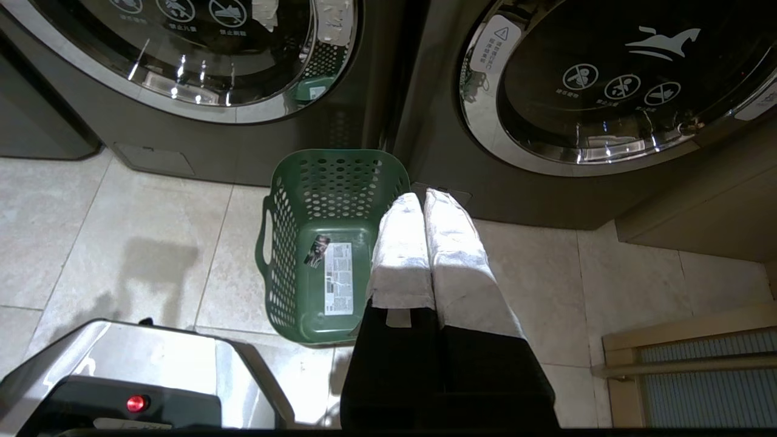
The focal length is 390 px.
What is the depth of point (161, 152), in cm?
94.7
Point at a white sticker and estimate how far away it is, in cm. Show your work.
Location: (339, 277)
Endpoints: (338, 243), (338, 315)
Apparent size = 315 - 243 = 72 px
True size ≈ 19.1 cm
Distance = focal length · true size / apparent size = 390 · 19.1 / 72 = 103.5 cm
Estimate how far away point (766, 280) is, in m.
1.20
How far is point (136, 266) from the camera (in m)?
0.97
